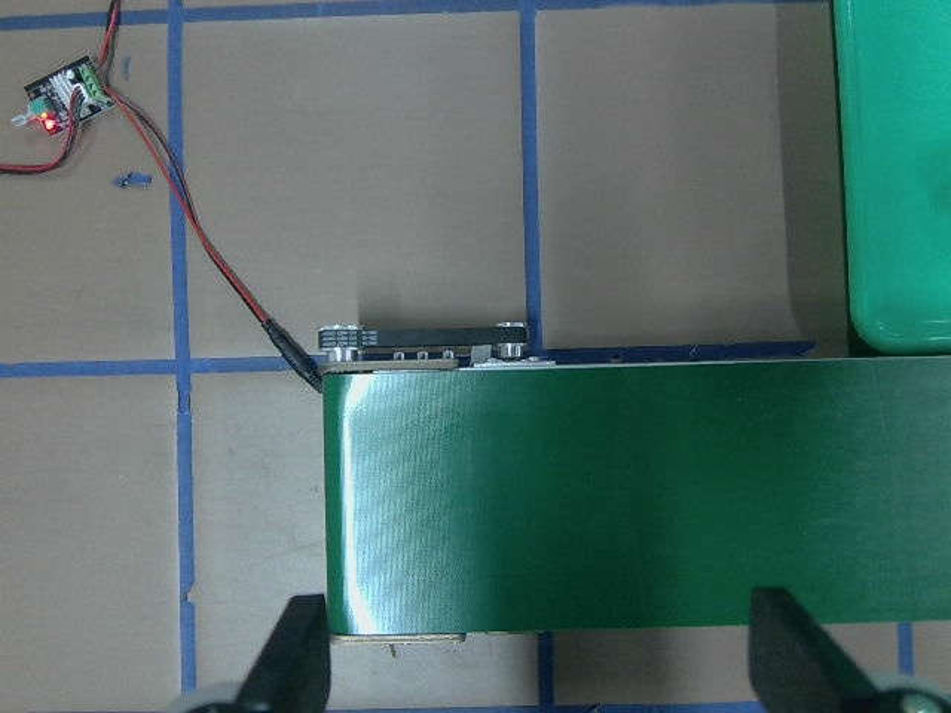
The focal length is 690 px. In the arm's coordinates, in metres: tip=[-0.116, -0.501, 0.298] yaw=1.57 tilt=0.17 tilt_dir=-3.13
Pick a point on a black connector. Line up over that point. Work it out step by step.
Black connector: at (291, 352)
Spot straight below the gripper: (506, 482)
Error right in the picture ~ -0.140 m
Error up in the picture ~ 0.081 m
Picture right, in the arm's axes = (cos(yaw), sin(yaw)) = (cos(1.57), sin(1.57)) = (0.001, 1.000)
Picture up, in the arm's axes = (-sin(yaw), cos(yaw)) = (-1.000, 0.001)
Move = error right * picture right + error up * picture up = -0.140 * (0.001, 1.000) + 0.081 * (-1.000, 0.001) = (-0.081, -0.140) m
New position = tip + move = (-0.116, -0.501) + (-0.081, -0.140) = (-0.197, -0.641) m
Length of the move = sqrt((-0.081)**2 + (-0.140)**2) = 0.162 m
Lined up before moving (within 0.02 m)? 0.162 >= 0.02, so no
